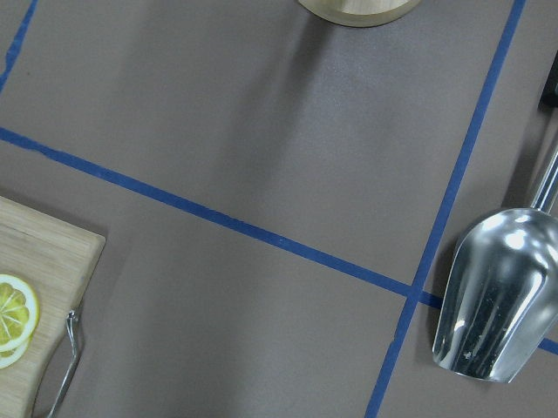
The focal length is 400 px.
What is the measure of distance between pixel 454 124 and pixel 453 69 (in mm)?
50

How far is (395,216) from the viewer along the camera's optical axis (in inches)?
13.70

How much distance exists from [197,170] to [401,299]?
20.7cm

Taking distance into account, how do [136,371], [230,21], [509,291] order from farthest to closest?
1. [230,21]
2. [136,371]
3. [509,291]

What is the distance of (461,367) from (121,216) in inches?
12.10

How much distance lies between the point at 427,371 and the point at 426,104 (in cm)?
23.1

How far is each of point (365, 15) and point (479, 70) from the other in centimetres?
11.3

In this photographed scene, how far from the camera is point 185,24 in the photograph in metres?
0.354

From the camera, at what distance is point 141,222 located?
0.342 m

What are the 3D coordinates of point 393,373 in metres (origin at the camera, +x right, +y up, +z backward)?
(0.096, -0.140, -0.340)

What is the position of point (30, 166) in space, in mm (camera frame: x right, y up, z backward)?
(-212, 35, -342)

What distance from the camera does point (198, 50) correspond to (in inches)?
13.90

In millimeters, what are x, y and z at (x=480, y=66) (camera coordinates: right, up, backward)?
(179, 126, -359)

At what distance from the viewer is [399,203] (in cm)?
34.9

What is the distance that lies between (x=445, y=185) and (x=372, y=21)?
0.158 meters

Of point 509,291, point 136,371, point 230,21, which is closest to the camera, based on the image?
point 509,291

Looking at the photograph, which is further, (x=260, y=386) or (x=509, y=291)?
(x=260, y=386)

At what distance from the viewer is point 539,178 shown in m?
0.314

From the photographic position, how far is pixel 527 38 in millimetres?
361

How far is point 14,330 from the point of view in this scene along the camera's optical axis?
0.311 m

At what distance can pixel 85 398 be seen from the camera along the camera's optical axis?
33.1cm

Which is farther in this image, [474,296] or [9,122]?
[9,122]
